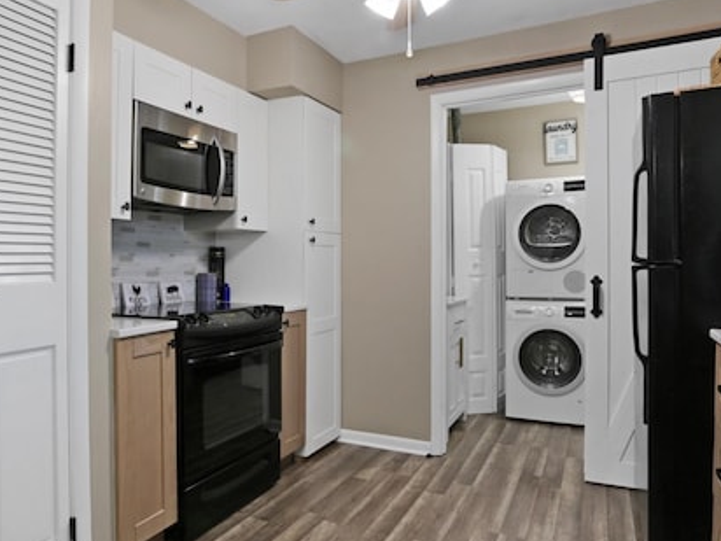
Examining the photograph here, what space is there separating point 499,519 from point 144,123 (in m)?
2.41

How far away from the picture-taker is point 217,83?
293 cm

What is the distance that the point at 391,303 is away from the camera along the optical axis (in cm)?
368

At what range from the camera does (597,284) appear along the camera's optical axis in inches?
126

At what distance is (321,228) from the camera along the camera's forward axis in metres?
3.51

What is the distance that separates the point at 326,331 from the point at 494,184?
1.95m

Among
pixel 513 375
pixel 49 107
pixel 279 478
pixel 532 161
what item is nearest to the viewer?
pixel 49 107

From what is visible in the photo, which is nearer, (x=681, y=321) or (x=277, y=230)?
(x=681, y=321)

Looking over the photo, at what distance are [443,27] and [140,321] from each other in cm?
231

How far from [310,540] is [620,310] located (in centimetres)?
194

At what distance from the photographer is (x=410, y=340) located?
12.0ft

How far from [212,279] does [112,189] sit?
90 cm

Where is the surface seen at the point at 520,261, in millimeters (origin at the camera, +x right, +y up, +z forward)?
(1156, 70, 4385)

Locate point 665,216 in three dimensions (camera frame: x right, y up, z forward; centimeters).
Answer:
(105, 19, 214)

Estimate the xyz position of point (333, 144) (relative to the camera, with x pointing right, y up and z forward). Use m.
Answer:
(-0.19, 0.82, 3.70)

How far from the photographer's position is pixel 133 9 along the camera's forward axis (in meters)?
2.48

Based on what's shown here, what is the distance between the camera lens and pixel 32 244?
1.71 metres

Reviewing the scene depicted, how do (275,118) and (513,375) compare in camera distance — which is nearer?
(275,118)

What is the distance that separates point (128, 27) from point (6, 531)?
6.75 feet

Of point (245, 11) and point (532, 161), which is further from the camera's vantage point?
point (532, 161)

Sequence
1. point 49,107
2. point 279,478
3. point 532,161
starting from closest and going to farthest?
point 49,107 → point 279,478 → point 532,161

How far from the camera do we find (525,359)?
4.39 meters

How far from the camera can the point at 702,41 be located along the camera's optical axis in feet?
9.88
